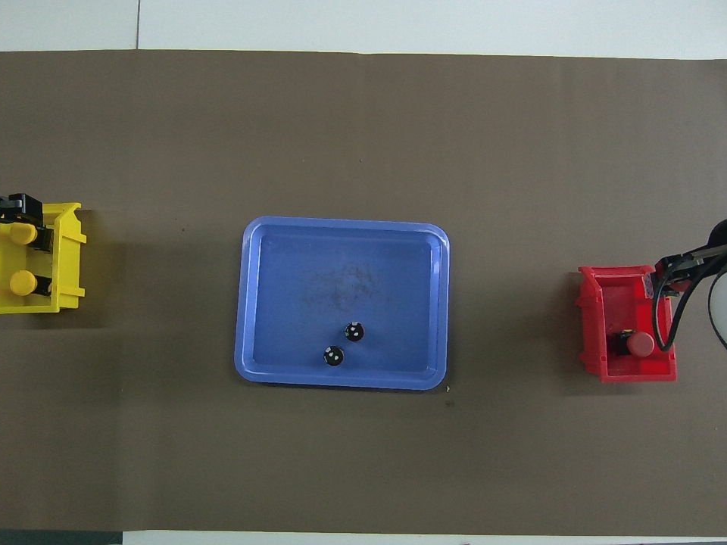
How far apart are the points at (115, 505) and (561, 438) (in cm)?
71.0
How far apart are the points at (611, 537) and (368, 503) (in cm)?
38.4
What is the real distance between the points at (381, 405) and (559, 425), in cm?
28.6
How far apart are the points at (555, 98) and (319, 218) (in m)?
0.454
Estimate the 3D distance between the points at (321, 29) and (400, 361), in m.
0.590
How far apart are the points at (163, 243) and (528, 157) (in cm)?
63.0
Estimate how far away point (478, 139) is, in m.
0.884
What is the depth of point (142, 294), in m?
0.849
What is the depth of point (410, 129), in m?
0.887
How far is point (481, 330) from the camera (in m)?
0.846
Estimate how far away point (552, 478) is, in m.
0.817
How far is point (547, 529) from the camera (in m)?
0.811
